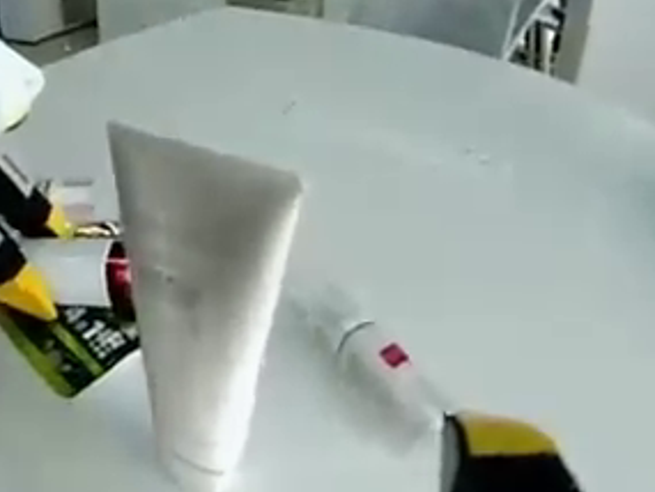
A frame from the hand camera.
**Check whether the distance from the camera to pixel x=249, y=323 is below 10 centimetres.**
no

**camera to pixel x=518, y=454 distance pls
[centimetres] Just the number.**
9.2

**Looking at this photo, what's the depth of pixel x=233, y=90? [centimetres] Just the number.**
63.9

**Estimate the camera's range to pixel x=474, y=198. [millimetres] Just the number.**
495

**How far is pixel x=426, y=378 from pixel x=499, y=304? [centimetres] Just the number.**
13.3

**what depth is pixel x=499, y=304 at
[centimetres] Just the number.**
37.3

